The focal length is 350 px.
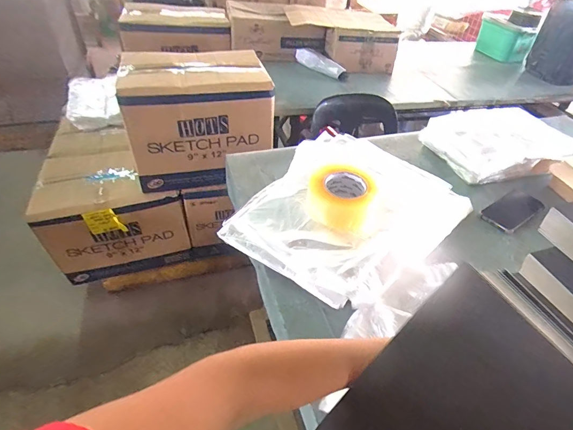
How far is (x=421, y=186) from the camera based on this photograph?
2.483 ft

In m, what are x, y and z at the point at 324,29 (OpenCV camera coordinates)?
(0.203, -0.948, 1.808)

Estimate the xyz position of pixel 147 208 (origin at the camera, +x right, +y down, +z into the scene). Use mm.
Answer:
(-543, -25, 1465)

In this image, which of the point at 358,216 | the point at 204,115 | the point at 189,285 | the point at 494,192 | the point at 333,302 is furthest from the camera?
the point at 189,285

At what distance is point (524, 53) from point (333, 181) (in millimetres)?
2206

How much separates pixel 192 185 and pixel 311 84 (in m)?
0.834

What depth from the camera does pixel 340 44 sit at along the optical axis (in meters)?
1.775

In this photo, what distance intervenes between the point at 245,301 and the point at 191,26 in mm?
1496

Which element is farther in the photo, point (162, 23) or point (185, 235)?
point (162, 23)

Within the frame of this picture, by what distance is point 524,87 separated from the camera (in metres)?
1.884

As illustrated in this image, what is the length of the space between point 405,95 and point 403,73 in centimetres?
30.8

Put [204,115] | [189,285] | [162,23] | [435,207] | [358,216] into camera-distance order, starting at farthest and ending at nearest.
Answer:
[162,23], [189,285], [204,115], [435,207], [358,216]

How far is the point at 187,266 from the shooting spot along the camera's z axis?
170.8 centimetres

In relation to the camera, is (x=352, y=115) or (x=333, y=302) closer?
(x=333, y=302)

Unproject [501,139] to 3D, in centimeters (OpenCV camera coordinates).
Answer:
(53.0, -18.6, 81.2)

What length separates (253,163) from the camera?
89.7cm

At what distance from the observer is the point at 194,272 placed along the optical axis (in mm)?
1726

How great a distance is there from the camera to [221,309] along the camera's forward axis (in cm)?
179.9

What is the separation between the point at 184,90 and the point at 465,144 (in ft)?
2.962

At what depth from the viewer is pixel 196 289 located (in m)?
1.765

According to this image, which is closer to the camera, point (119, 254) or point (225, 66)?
point (225, 66)

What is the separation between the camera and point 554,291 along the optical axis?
1.317ft

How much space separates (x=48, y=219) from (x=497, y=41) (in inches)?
105.97
